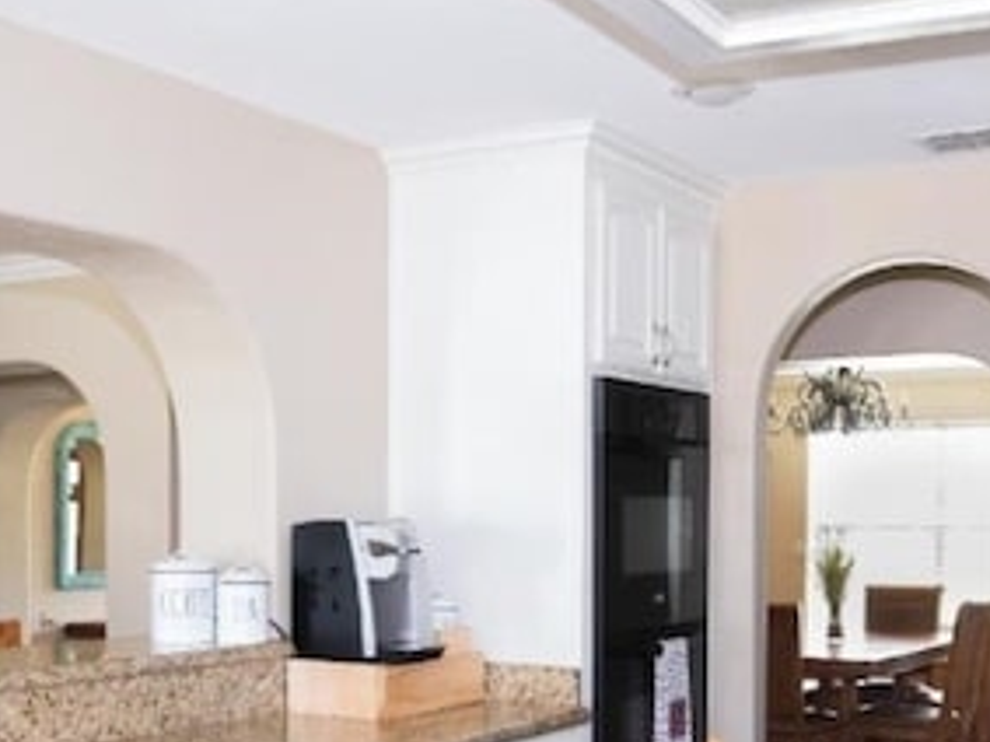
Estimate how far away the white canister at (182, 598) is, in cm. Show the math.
Opposite edges: (181, 555), (181, 653)
True size: about 22.1 cm
Apparent size = 653 - 555 = 98 px
Focal length: about 1540 px
Depth = focal length * true size / apparent size = 1540 * 22.1 / 98 = 347.3 cm
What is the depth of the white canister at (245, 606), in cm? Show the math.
Opposite edges: (241, 564), (241, 647)
True size: about 19.3 cm
Apparent size = 647 - 564 = 83 px
Depth = focal length * true size / apparent size = 1540 * 19.3 / 83 = 358.1 cm
